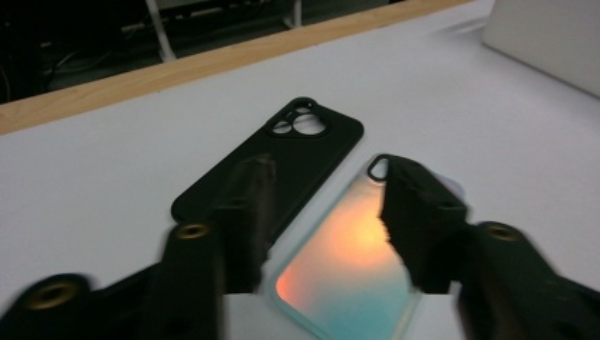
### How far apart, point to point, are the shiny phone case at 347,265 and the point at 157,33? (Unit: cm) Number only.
163.1

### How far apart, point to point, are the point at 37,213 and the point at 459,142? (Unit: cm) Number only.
33.9

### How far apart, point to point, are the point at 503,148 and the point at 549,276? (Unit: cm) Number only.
25.2

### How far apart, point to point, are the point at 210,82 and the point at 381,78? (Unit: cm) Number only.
18.9

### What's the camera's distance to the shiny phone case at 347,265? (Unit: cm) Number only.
19.4

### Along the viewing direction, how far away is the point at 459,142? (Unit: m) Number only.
0.273

